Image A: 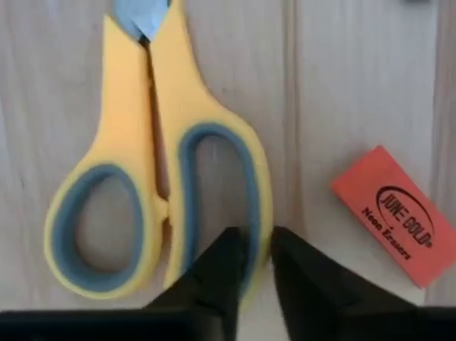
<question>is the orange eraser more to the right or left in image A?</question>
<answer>Right</answer>
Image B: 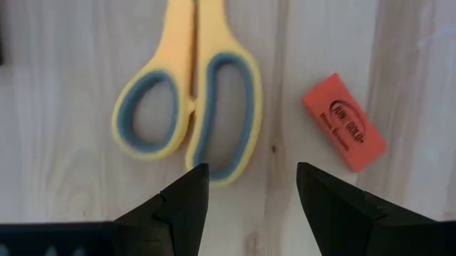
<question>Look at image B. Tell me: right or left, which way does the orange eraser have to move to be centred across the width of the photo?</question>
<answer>Left</answer>
